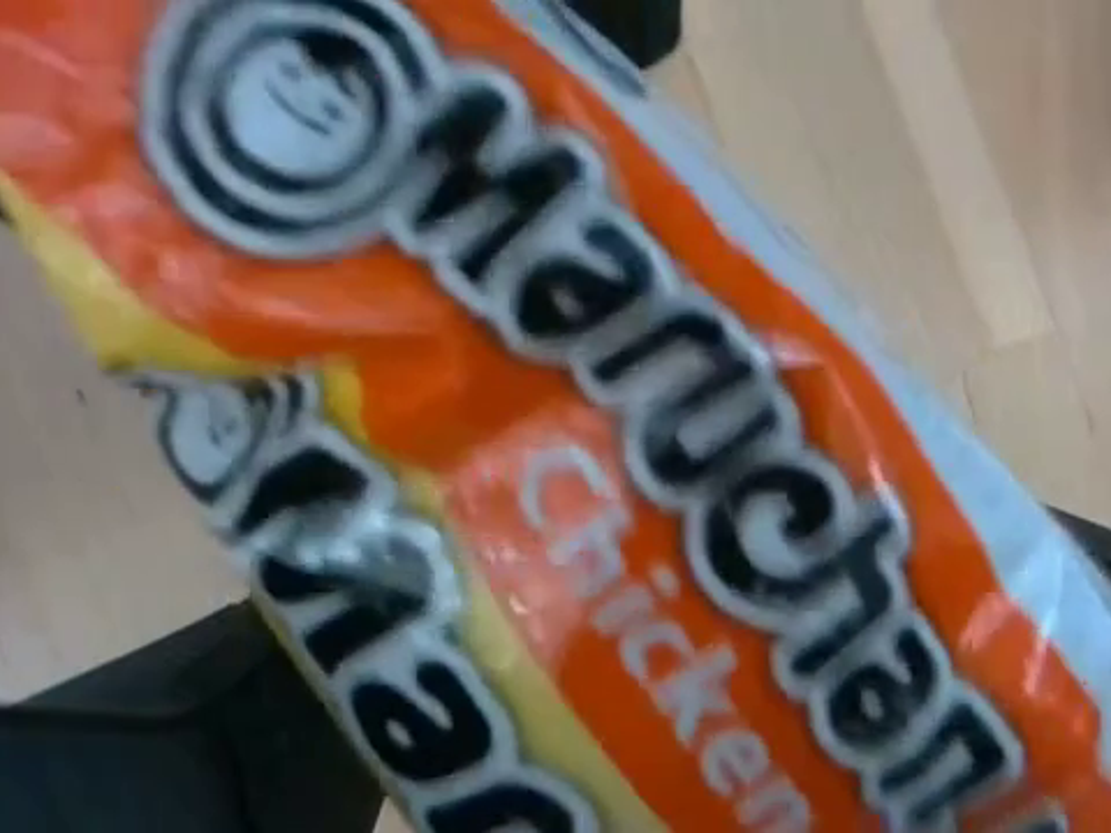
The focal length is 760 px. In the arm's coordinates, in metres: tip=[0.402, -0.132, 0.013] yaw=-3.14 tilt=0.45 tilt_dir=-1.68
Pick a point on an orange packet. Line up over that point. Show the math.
Orange packet: at (596, 440)
Where the gripper would land: (712, 548)
Offset right in the picture ~ -0.017 m
Offset up in the picture ~ 0.012 m
Picture right, in the arm's axes = (cos(yaw), sin(yaw)) = (cos(-3.14), sin(-3.14)) = (-1.000, -0.002)
Picture up, in the arm's axes = (-sin(yaw), cos(yaw)) = (0.002, -1.000)
Move = offset right * picture right + offset up * picture up = -0.017 * (-1.000, -0.002) + 0.012 * (0.002, -1.000) = (0.017, -0.012) m
Goal = tip + move = (0.402, -0.132) + (0.017, -0.012) = (0.419, -0.144) m
Distance to move = sqrt(0.017**2 + (-0.012)**2) = 0.021 m
Lined up before moving (within 0.02 m)? 0.021 >= 0.02, so no
